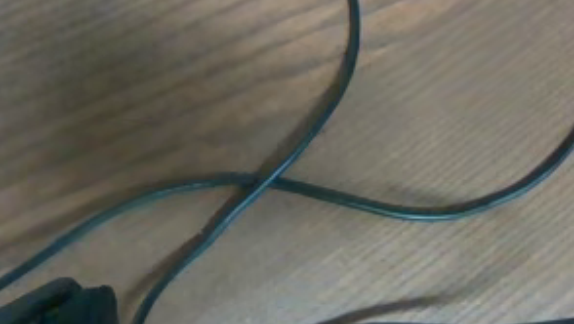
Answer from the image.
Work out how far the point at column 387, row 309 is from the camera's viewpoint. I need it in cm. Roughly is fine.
29cm.
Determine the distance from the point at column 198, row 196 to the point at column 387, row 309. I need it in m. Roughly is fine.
0.10m.
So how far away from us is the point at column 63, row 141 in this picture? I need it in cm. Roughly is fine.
31cm.
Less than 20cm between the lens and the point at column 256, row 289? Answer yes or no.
No.
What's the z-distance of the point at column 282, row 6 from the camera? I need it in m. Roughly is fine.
0.33m.
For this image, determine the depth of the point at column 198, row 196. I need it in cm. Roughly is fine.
30cm.
